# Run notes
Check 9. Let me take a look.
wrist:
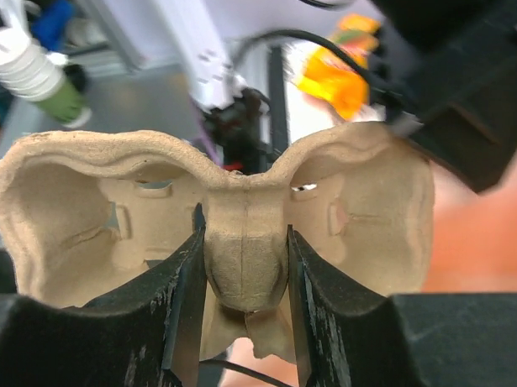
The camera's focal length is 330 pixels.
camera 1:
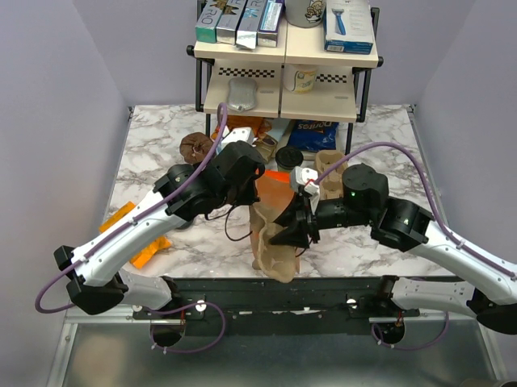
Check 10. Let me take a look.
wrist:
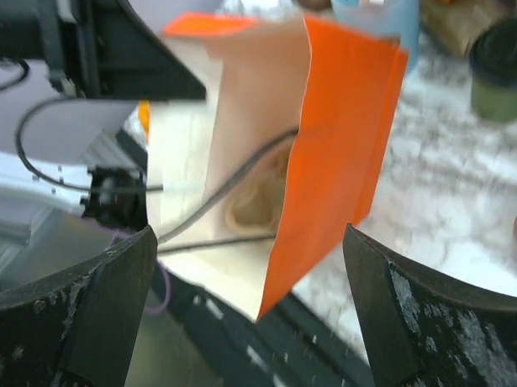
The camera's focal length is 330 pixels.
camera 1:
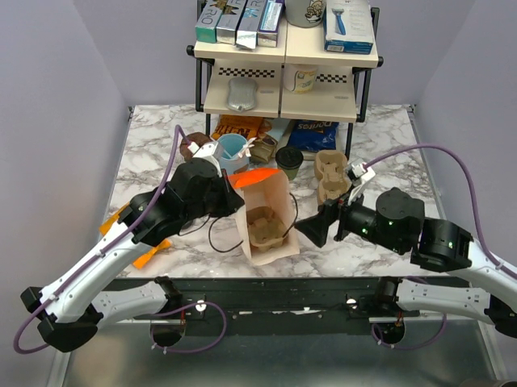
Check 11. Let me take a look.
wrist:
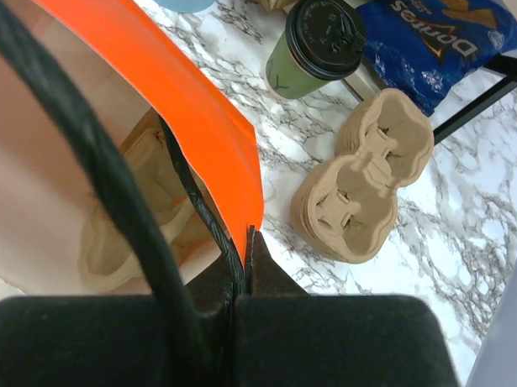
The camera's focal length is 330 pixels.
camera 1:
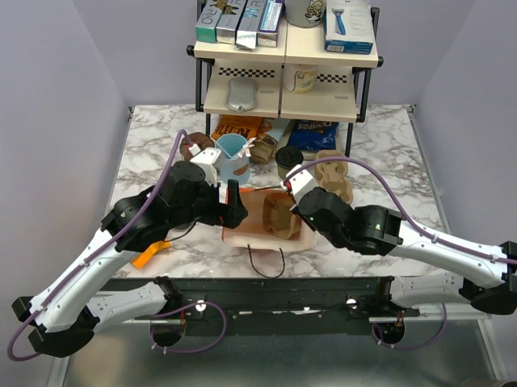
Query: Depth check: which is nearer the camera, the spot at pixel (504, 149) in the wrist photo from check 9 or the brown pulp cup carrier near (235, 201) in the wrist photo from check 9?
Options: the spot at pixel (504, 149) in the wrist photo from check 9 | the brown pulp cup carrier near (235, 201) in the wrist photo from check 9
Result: the brown pulp cup carrier near (235, 201) in the wrist photo from check 9
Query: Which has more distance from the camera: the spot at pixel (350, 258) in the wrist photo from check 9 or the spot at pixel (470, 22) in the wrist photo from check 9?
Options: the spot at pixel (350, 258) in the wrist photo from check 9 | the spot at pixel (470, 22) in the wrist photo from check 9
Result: the spot at pixel (350, 258) in the wrist photo from check 9
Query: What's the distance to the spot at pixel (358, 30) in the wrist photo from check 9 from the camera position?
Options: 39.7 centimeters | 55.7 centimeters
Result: 55.7 centimeters
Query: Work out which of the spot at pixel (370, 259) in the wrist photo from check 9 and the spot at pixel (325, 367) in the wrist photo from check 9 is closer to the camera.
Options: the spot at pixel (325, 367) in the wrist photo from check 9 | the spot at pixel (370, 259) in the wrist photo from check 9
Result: the spot at pixel (325, 367) in the wrist photo from check 9
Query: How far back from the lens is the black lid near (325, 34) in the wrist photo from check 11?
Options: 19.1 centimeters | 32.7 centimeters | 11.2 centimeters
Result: 32.7 centimeters
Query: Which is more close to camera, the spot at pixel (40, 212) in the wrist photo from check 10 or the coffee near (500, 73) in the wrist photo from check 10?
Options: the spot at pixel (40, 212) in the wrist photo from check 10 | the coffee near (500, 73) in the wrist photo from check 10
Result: the coffee near (500, 73) in the wrist photo from check 10
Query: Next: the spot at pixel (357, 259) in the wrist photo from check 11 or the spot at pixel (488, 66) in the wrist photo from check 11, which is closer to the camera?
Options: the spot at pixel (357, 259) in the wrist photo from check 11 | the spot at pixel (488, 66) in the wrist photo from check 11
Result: the spot at pixel (357, 259) in the wrist photo from check 11
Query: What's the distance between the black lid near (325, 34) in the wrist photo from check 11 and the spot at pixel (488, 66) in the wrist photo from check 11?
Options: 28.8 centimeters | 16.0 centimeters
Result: 28.8 centimeters
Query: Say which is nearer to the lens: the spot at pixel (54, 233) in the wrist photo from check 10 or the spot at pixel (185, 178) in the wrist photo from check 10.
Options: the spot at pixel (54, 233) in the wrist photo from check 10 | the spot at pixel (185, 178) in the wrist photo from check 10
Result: the spot at pixel (185, 178) in the wrist photo from check 10
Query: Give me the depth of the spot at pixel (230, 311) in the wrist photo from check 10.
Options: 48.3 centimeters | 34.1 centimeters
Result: 48.3 centimeters
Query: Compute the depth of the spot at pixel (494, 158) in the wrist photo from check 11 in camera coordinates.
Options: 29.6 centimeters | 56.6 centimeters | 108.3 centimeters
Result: 56.6 centimeters
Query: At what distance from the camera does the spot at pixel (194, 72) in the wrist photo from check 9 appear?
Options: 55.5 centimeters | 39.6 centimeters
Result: 39.6 centimeters
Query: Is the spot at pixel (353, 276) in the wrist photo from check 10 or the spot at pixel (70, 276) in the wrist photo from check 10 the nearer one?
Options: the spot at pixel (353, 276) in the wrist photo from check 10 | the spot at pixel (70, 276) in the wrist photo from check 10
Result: the spot at pixel (70, 276) in the wrist photo from check 10
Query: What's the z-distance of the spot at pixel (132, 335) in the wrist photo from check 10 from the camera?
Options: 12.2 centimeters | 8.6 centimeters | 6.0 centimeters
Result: 12.2 centimeters
